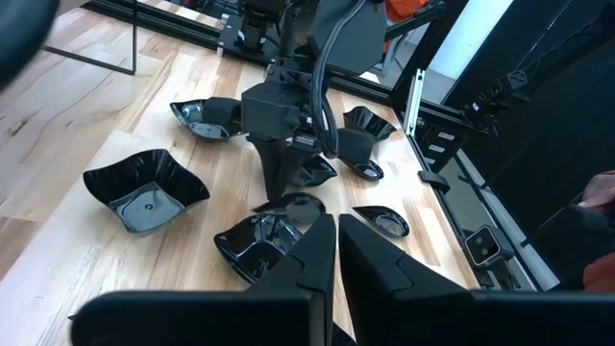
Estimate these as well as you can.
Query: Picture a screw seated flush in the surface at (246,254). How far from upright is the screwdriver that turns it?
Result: approx. 7 degrees
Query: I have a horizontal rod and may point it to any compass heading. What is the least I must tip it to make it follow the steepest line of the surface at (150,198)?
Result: approx. 4 degrees
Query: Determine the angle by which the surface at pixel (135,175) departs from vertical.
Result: approx. 23 degrees
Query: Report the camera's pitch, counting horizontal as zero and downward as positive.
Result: approx. 38 degrees
